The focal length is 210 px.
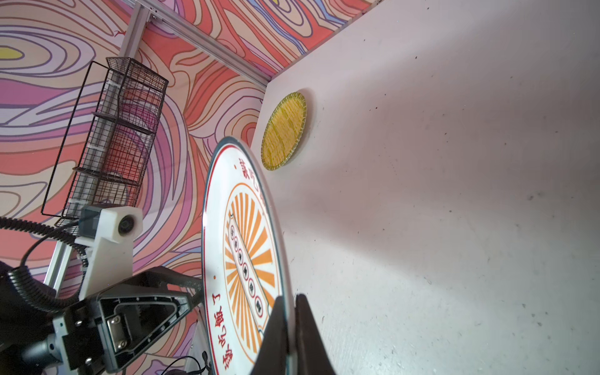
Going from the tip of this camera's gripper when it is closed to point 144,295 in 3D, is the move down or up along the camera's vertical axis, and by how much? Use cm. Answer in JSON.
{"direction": "down", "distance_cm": 4.3}

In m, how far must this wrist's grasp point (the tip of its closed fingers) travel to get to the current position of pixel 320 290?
0.24

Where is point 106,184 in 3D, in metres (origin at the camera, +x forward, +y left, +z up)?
(0.523, 0.456, 0.008)

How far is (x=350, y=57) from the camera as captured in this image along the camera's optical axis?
1.291 feet

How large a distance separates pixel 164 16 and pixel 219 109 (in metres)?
0.25

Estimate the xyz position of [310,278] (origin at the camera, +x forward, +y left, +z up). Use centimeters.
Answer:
(33.7, -3.3, -13.7)

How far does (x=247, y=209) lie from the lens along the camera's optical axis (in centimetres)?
15.6

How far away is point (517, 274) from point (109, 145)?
73.8 centimetres

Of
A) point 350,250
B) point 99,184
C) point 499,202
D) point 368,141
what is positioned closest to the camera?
point 499,202

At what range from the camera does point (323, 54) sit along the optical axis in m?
0.47

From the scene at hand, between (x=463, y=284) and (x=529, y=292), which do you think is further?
(x=463, y=284)

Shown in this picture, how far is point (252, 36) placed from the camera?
1.922ft

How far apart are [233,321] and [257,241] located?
0.08 m

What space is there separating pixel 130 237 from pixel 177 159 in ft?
1.49

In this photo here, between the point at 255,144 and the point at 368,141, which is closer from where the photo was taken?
the point at 368,141

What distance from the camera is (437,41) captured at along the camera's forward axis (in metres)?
0.26

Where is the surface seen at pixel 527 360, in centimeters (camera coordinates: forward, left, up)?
(14.9, -17.0, -11.4)

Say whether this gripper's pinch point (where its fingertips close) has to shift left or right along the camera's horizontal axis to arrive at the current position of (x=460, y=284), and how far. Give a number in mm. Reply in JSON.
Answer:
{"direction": "right", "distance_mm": 148}

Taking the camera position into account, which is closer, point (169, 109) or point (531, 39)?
point (531, 39)

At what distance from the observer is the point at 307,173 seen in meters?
0.41

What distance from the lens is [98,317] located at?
19.2 centimetres

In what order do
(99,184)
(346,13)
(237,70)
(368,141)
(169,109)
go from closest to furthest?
(368,141)
(346,13)
(99,184)
(169,109)
(237,70)

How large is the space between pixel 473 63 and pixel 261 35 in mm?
515

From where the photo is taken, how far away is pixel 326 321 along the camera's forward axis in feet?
0.96

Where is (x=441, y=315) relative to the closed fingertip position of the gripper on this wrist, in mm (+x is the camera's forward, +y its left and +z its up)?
(100, -135, -60)

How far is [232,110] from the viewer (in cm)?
71.2

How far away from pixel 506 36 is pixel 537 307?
0.753 feet
